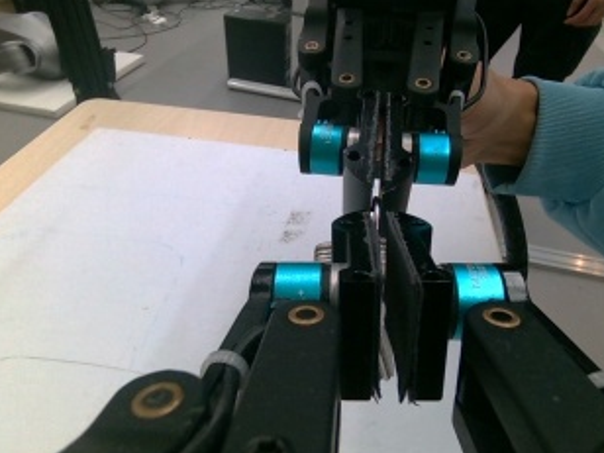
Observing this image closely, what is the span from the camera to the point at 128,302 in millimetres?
367

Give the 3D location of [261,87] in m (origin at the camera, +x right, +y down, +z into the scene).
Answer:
(-0.187, -0.663, 2.048)

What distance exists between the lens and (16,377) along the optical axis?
1.037 ft

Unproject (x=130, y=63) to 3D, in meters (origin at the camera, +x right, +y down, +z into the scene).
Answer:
(-0.853, -0.815, 2.196)

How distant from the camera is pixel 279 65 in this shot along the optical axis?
1959mm

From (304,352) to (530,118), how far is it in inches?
8.84

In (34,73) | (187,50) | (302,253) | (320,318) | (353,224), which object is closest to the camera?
(320,318)

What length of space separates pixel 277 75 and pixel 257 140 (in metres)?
1.508

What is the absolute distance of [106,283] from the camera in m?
0.382

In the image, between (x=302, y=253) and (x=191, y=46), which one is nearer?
(x=302, y=253)

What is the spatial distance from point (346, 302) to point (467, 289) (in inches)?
0.92

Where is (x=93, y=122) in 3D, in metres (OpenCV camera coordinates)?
(-0.293, -0.147, 0.622)

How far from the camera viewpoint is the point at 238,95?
204.7cm

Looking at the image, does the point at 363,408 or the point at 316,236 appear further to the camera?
the point at 316,236

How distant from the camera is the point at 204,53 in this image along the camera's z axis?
241.3cm

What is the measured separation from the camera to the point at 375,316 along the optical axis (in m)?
0.082

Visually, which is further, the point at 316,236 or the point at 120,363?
the point at 316,236

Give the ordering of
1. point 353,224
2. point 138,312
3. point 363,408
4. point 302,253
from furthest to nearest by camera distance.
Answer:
point 302,253 > point 138,312 > point 363,408 > point 353,224

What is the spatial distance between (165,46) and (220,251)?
95.19 inches

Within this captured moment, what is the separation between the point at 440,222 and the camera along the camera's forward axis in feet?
1.501

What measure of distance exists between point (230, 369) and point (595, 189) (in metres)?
0.256

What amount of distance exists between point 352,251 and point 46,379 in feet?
1.018

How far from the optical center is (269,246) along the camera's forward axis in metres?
0.422
